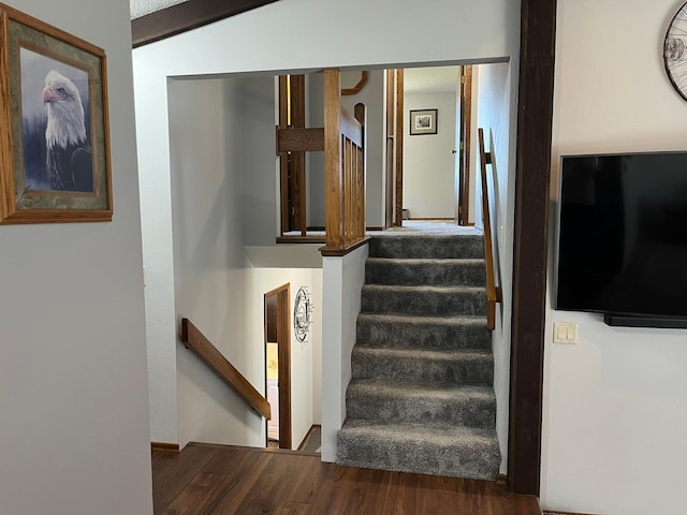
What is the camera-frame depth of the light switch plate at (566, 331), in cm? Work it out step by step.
Opposite edges: (553, 333), (577, 333)
Physical span across the line of sight: about 12.3 cm
Span in pixels = 577 - 553 = 24 px
Focal length: about 480 px
Depth = focal length * physical span / span in pixels = 480 * 12.3 / 24 = 246.0 cm
